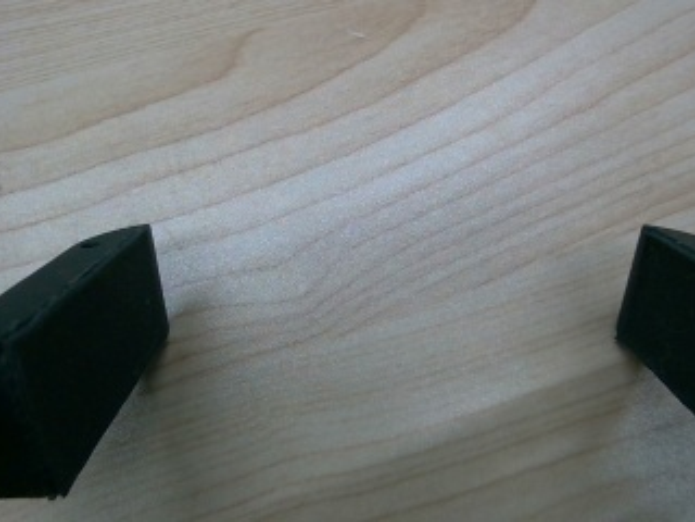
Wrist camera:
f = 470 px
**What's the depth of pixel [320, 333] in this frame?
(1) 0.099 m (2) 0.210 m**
(1) 0.099 m

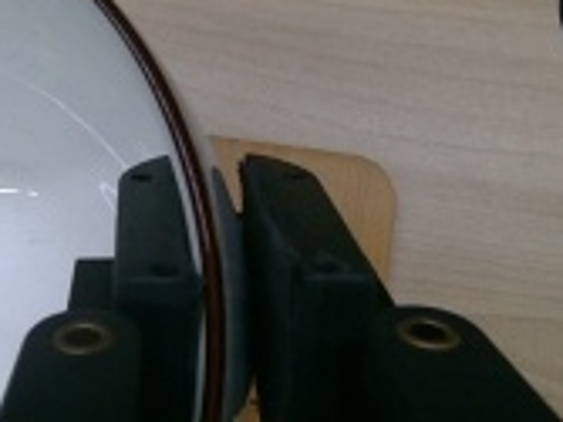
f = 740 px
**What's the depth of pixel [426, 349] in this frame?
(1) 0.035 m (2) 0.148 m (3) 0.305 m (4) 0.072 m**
(4) 0.072 m

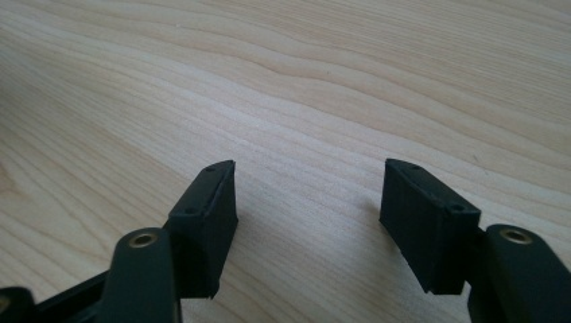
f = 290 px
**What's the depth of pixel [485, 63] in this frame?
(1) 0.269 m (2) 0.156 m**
(2) 0.156 m

